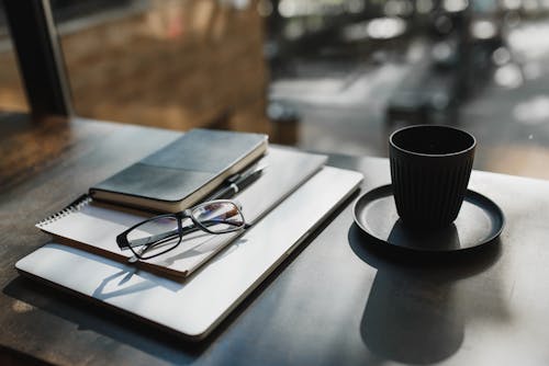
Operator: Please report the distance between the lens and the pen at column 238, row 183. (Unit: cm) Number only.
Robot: 84.9
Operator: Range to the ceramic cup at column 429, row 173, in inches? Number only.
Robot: 28.7
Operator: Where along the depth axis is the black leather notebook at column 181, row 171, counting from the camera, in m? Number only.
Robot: 0.855
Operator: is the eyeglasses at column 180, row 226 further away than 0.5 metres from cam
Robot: yes
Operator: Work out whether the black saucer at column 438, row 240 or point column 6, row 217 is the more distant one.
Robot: point column 6, row 217
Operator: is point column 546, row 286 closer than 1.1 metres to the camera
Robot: yes
